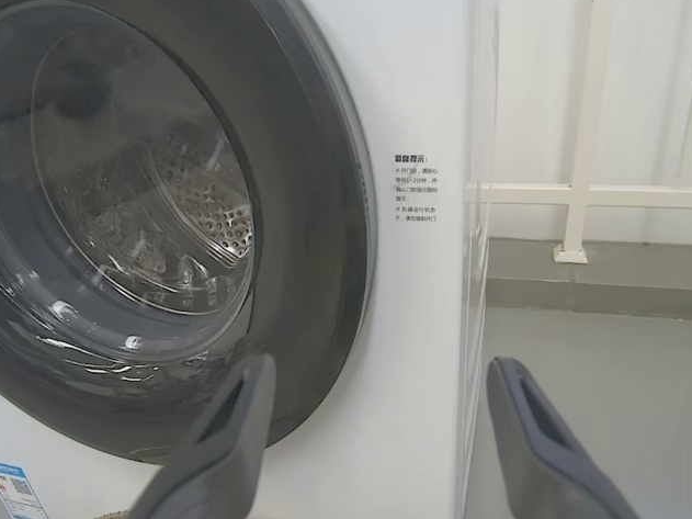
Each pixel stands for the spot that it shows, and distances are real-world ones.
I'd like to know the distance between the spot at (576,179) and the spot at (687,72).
11.1 inches.

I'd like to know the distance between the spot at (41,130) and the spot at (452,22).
14.7 inches.

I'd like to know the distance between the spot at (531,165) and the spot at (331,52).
35.4 inches.

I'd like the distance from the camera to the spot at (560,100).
42.8 inches.

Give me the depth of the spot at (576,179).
43.0 inches.

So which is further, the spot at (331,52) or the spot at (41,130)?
The spot at (41,130).

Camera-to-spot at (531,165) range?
45.2 inches.

